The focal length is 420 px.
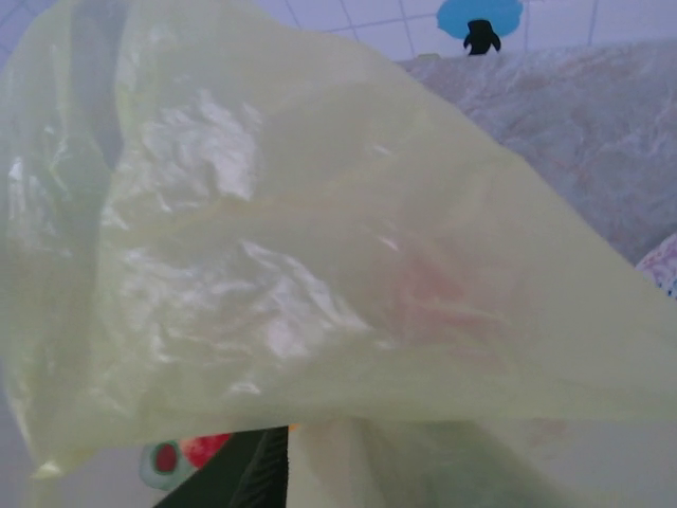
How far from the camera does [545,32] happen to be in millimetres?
421

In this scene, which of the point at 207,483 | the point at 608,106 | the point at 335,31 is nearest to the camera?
the point at 207,483

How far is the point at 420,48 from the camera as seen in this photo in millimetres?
492

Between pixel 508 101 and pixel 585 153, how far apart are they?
0.320ft

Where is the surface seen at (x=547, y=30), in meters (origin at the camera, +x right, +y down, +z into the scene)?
(0.210, -0.229, 0.418)

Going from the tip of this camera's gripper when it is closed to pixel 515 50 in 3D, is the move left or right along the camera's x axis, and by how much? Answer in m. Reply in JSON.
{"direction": "right", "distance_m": 0.180}

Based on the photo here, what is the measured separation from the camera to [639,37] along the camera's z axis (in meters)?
0.380

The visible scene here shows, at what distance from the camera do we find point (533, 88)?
39.1 centimetres

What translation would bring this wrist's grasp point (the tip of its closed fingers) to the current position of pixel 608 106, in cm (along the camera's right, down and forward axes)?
(22.5, -16.1, 25.3)

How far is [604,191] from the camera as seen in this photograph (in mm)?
311

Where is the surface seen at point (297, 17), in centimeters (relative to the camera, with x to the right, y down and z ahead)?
(-5.7, -30.4, 52.6)

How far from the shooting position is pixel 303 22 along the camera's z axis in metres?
0.531

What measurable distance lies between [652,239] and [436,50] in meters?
0.326

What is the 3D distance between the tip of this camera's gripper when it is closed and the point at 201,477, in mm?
43

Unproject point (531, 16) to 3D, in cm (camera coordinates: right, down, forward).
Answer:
(19.1, -24.0, 41.3)

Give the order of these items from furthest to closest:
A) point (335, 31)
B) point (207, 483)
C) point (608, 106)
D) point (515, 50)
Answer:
point (335, 31) → point (515, 50) → point (608, 106) → point (207, 483)

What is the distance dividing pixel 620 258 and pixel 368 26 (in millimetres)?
385

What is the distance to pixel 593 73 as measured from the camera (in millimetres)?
372

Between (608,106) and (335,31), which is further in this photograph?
(335,31)

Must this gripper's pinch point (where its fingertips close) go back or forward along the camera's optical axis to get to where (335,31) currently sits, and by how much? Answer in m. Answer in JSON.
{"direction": "forward", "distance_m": 0.426}

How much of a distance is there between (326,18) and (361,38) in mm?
49

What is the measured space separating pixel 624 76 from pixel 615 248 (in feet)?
0.571

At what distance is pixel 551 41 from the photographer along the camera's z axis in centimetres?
42.2

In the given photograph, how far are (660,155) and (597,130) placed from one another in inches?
2.01

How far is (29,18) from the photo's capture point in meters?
0.585
